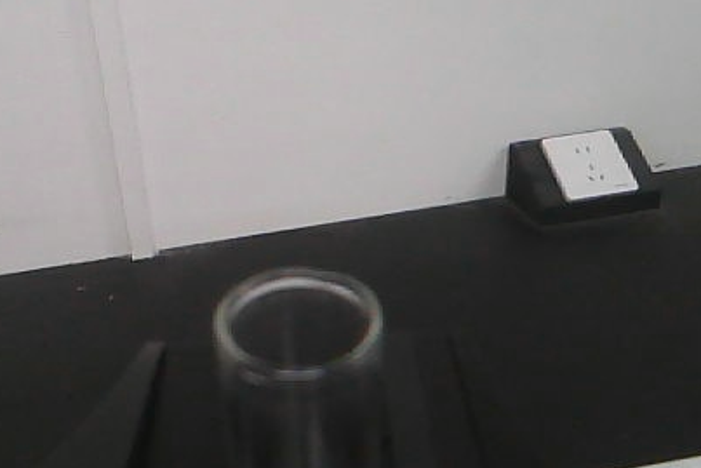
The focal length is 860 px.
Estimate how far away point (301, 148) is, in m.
0.936
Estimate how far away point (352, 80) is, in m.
0.919
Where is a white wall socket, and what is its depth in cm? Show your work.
Pixel: (590, 169)
Edge pixels: (554, 170), (624, 159)
Apparent size = √((624 - 554)² + (170 - 159)²) = 71 px
Physical size ≈ 8.4 cm
Depth = focal length × physical size / apparent size = 860 × 8.4 / 71 = 101.7 cm
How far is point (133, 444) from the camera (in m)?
0.090
